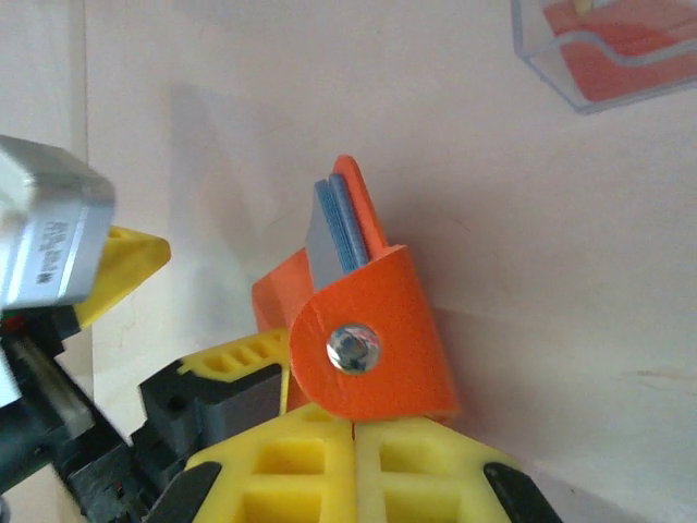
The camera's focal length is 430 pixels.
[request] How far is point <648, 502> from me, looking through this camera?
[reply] 9.9 cm
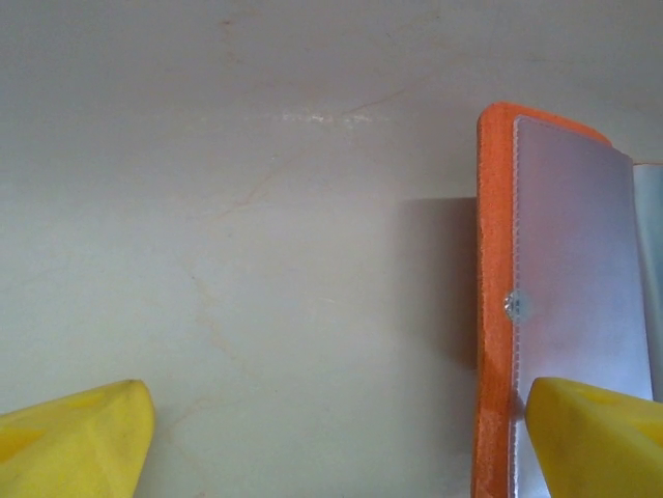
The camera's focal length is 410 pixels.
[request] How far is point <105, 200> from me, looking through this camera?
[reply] 10.8 cm
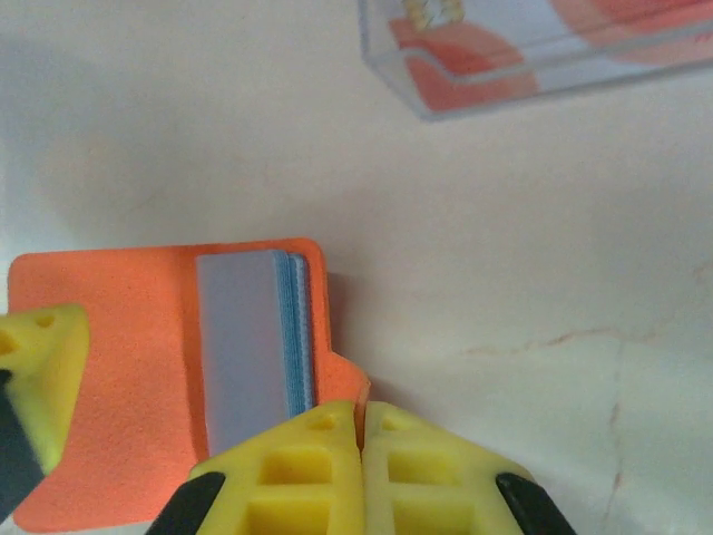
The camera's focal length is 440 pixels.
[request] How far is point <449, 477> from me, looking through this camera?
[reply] 7.0 cm
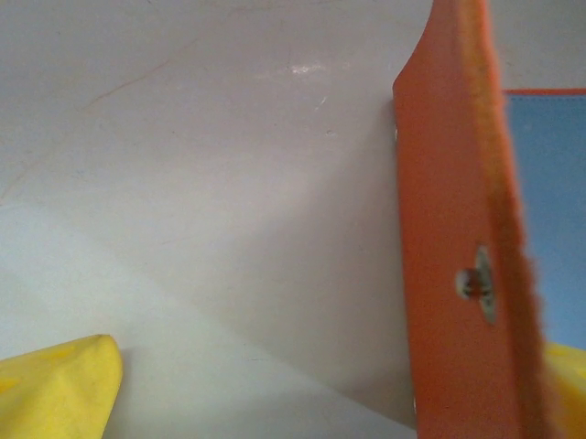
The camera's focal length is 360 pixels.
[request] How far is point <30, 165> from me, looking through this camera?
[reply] 10.4 cm
